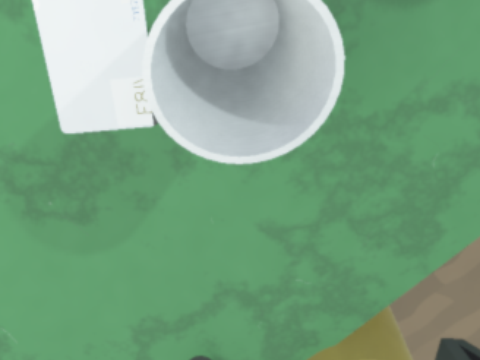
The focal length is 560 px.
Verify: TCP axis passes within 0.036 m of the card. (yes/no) no
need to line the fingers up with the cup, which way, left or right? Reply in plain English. Right, as far as I can tell.
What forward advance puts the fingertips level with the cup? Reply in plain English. Approx. 0.197 m.
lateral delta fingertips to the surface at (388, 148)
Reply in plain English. Looks like 0.112 m right.
